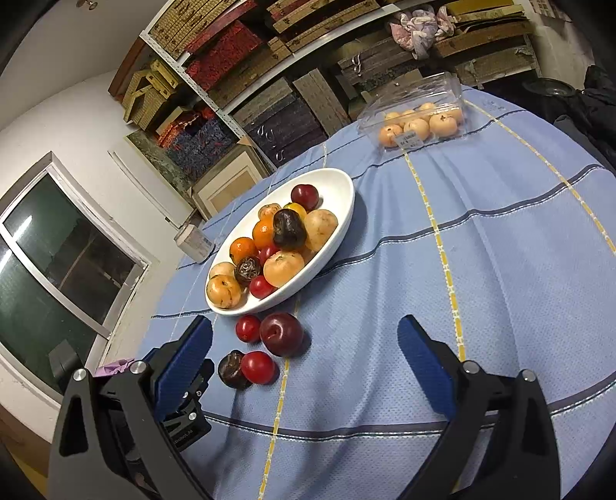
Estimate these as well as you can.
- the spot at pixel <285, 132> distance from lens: 125 cm.
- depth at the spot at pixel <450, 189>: 21 cm.
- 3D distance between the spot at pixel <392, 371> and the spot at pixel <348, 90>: 159 cm.
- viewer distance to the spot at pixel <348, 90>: 124 cm.
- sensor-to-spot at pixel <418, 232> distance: 21 cm.
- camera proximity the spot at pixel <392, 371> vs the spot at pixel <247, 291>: The spot at pixel <392, 371>.
